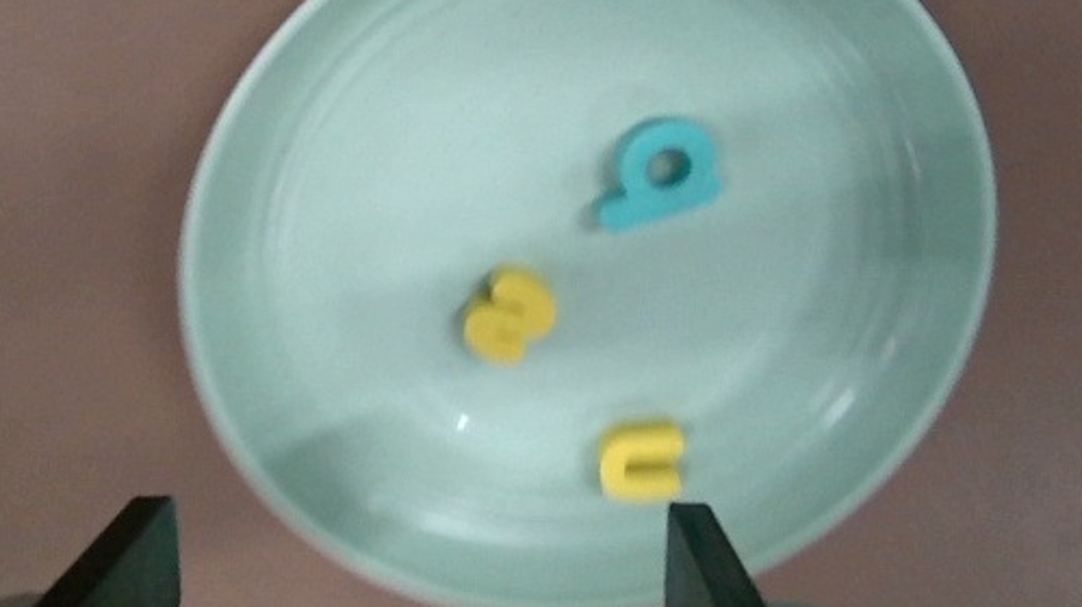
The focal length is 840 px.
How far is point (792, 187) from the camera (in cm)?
22.1
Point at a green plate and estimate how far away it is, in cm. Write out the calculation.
Position in the image: (328, 126)
Opposite edges: (181, 248), (994, 248)
Apparent size = 994 - 181 = 813 px
Physical size ≈ 19.4 cm
Distance = focal length * physical size / apparent size = 840 * 19.4 / 813 = 20.0 cm
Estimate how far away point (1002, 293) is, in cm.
24.3
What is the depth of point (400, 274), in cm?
22.2
